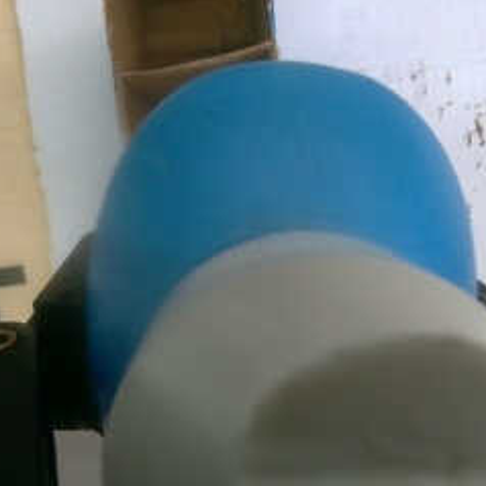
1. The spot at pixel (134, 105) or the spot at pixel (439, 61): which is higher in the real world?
The one that's higher is the spot at pixel (134, 105).
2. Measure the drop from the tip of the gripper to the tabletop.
The tool tip's height over the tabletop is 340 millimeters.
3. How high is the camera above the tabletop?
The camera is 451 millimeters above the tabletop.
